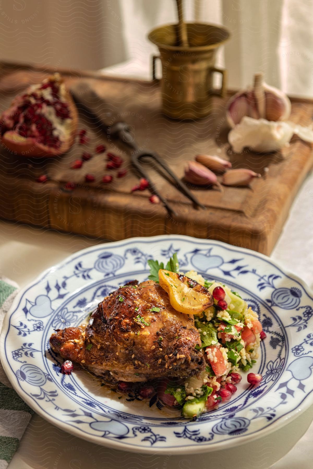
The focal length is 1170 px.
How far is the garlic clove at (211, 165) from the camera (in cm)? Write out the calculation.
Edges: (196, 155), (227, 169)
True size ≈ 4.2 cm
Size in pixels = sqrt((227 - 196)^2 + (169 - 155)^2) = 34 px
Depth = focal length * true size / size in pixels = 1170 * 4.2 / 34 = 144.5 cm
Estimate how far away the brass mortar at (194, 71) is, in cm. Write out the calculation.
Edges: (188, 22), (188, 120)
True size ≈ 13.0 cm
Size in pixels = 120 - 22 = 98 px
Depth = focal length * true size / size in pixels = 1170 * 13.0 / 98 = 155.2 cm
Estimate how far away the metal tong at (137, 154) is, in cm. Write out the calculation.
Edges: (86, 84), (196, 208)
True size ≈ 21.4 cm
Size in pixels = sqrt((196 - 86)^2 + (208 - 84)^2) = 166 px
Depth = focal length * true size / size in pixels = 1170 * 21.4 / 166 = 150.8 cm
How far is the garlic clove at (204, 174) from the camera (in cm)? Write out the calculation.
Edges: (184, 172), (222, 188)
True size ≈ 4.9 cm
Size in pixels = sqrt((222 - 184)^2 + (188 - 172)^2) = 41 px
Depth = focal length * true size / size in pixels = 1170 * 4.9 / 41 = 139.8 cm
